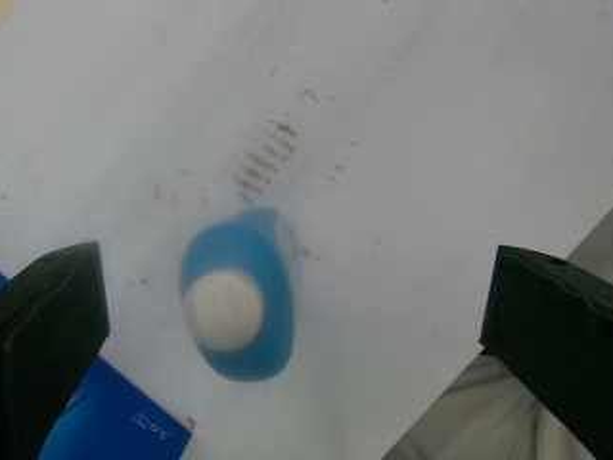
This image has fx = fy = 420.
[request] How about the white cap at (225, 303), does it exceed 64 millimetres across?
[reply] No
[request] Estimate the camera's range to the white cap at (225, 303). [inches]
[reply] 6.4 inches
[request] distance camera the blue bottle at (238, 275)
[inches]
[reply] 6.8 inches
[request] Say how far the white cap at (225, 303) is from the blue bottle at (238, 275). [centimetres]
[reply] 1.6 centimetres
